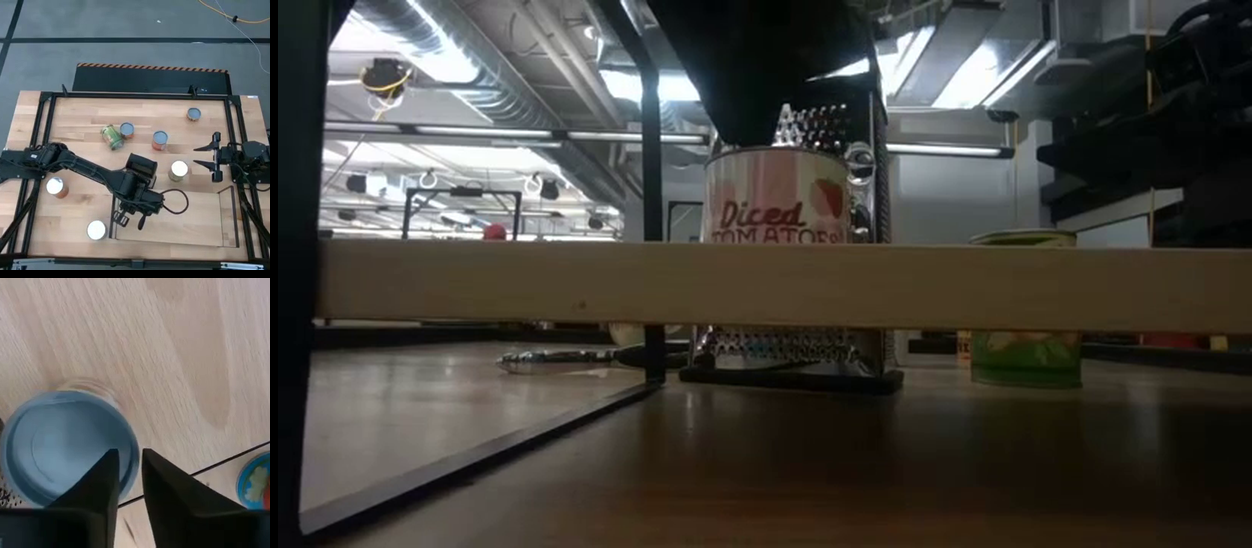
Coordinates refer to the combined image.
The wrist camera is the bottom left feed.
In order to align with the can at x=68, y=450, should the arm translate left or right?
Should be left.
